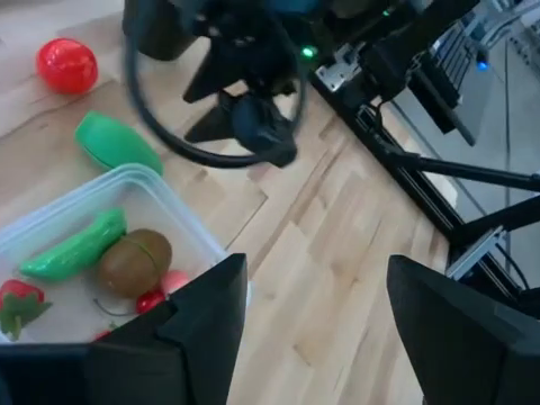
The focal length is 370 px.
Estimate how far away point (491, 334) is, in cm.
6.2
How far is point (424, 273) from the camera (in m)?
0.090
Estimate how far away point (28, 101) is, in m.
0.353
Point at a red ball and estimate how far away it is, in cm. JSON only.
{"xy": [65, 57], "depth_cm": 35.3}
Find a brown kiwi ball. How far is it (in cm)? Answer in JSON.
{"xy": [133, 264], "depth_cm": 30.7}
